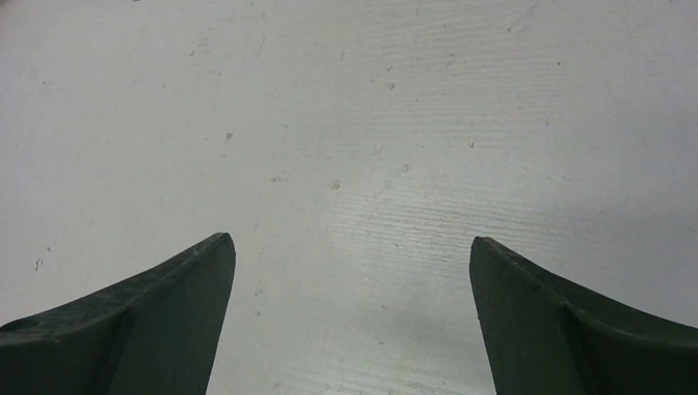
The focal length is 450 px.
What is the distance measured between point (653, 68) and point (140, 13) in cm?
38.3

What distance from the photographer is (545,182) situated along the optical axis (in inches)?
8.58

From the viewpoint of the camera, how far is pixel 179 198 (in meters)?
0.32

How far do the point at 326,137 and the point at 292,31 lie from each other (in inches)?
3.44

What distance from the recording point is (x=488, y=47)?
0.25 metres

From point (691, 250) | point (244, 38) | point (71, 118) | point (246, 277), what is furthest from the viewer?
point (71, 118)

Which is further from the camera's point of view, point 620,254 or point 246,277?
point 246,277

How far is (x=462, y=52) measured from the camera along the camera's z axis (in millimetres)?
252

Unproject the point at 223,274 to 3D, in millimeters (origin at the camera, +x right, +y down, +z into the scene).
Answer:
(-38, 24, 139)

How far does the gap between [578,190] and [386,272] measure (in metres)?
0.10

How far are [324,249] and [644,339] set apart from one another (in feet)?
0.68

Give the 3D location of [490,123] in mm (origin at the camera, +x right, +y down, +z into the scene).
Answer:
(75, -39, 236)

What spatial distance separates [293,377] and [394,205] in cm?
11.1

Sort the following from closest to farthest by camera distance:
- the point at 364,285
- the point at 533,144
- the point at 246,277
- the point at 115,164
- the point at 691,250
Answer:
the point at 691,250 → the point at 533,144 → the point at 364,285 → the point at 246,277 → the point at 115,164

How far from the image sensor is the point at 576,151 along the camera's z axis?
215mm

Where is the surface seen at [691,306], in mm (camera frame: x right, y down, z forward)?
(143, 46, 182)

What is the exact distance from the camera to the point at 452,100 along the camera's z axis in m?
0.25

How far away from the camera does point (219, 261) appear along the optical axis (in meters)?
0.14

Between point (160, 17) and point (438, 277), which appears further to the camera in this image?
point (160, 17)

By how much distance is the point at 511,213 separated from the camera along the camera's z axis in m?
0.22

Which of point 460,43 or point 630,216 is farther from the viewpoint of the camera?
point 460,43

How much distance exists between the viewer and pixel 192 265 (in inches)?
4.47

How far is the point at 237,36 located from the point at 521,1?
0.20 m
